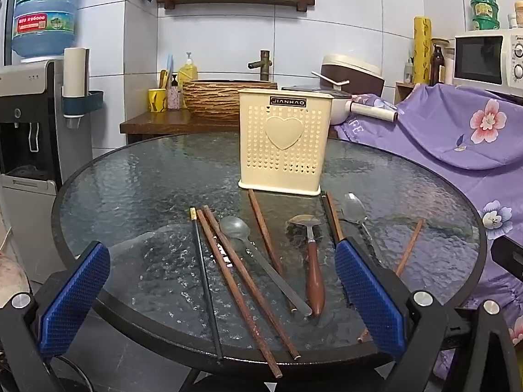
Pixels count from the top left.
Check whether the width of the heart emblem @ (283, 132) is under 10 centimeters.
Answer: Yes
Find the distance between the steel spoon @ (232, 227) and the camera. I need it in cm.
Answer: Roughly 32 centimeters
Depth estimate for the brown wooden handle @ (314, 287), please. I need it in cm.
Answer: Roughly 22 centimeters
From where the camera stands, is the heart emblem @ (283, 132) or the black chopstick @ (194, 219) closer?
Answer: The black chopstick
